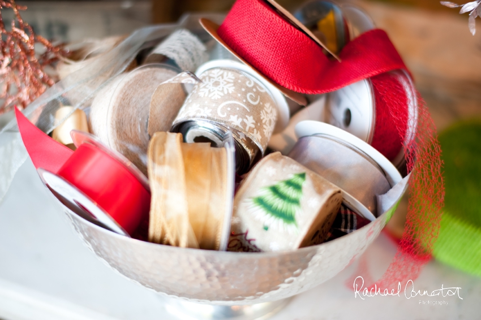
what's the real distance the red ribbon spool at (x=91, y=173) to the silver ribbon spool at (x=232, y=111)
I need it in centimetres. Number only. 10.5
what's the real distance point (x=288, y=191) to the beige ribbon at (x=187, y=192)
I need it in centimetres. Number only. 6.0
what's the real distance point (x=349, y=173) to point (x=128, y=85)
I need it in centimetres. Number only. 17.0
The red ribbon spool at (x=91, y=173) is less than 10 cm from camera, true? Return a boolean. False
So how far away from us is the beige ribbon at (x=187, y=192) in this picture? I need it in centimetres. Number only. 27.5
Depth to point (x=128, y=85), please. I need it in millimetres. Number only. 353
